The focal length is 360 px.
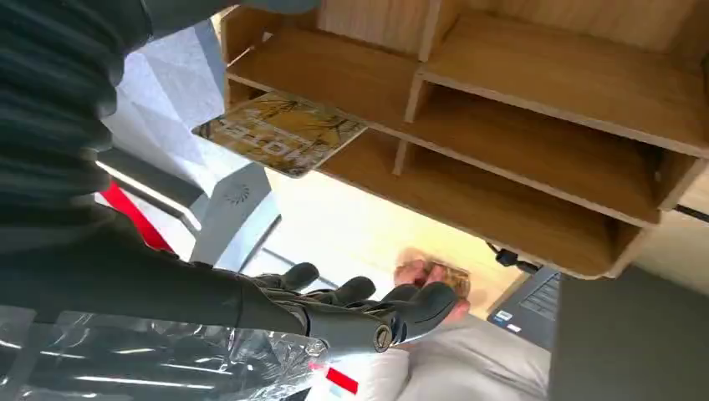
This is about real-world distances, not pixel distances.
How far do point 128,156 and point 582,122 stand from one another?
4076mm

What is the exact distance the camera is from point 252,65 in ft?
0.604

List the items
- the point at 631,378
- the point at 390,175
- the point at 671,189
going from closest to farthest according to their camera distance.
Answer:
1. the point at 671,189
2. the point at 390,175
3. the point at 631,378

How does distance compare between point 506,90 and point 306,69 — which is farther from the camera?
point 306,69

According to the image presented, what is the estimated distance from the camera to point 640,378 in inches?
9.49

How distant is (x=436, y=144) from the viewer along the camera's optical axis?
149mm

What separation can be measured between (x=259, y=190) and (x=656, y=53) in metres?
1.297

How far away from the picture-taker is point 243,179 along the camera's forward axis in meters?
1.373

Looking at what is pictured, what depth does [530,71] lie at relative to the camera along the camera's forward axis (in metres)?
0.137

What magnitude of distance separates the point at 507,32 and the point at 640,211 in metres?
0.089

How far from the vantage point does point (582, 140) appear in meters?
0.151

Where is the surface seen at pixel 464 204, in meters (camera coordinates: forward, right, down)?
(0.165, 0.050, 0.000)

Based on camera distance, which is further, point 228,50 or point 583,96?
point 228,50

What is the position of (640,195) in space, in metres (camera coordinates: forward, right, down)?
(0.133, 0.106, -0.003)

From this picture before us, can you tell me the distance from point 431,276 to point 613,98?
0.382 metres

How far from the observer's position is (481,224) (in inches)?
6.23

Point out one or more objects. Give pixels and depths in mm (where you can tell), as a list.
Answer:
- wooden organizer box (535, 108)
- yellow-brown patterned card (280, 132): 148 mm

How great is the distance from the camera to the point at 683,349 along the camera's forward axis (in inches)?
10.24
